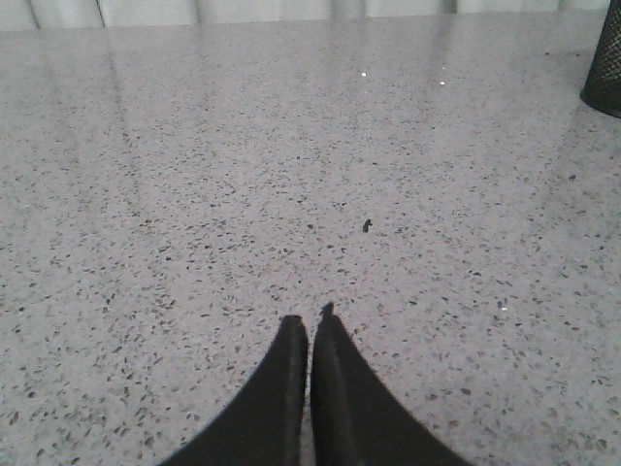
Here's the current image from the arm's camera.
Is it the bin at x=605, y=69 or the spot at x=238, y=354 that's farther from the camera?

The bin at x=605, y=69.

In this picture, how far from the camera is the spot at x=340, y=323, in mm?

108 mm.

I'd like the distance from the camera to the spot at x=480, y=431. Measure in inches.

5.7 in.

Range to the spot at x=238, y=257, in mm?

213 mm.

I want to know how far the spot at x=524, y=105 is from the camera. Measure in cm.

35.0 cm.

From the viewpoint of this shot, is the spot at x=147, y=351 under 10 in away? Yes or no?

Yes.

